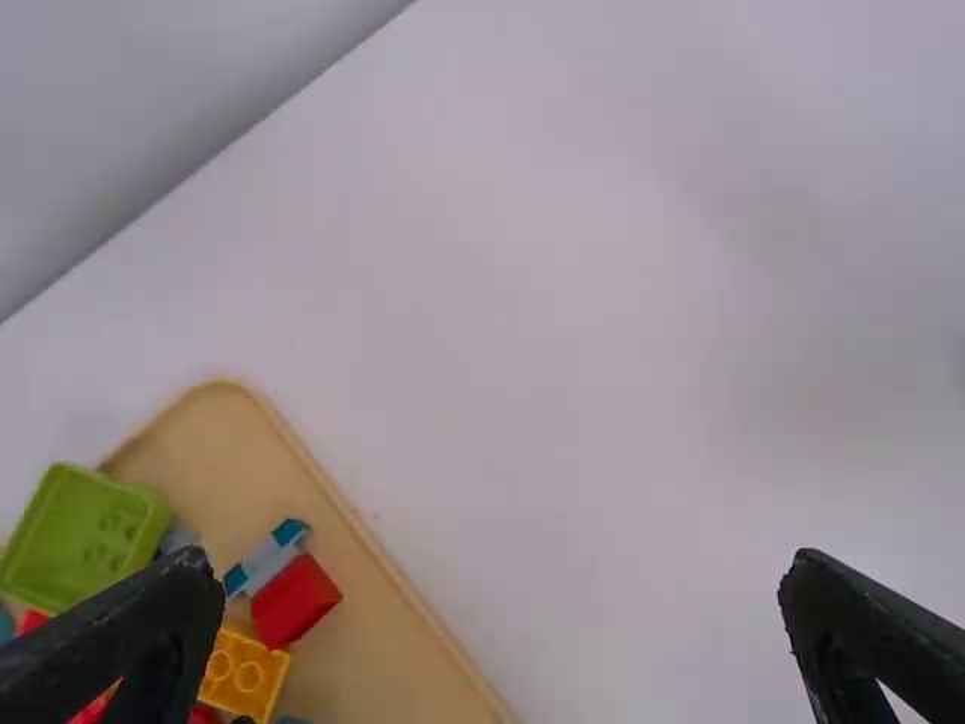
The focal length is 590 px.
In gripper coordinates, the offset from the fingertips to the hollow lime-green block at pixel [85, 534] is 21.4 cm to the left, 13.9 cm down and 16.4 cm forward.
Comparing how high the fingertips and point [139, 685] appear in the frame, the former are higher.
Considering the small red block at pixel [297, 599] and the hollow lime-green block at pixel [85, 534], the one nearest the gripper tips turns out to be the small red block.
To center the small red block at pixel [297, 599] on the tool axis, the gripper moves 9.6 cm to the left and 15.3 cm down.
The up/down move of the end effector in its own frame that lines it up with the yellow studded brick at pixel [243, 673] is 18.1 cm down.
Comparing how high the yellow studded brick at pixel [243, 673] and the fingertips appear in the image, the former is lower.
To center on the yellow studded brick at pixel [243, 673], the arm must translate left.
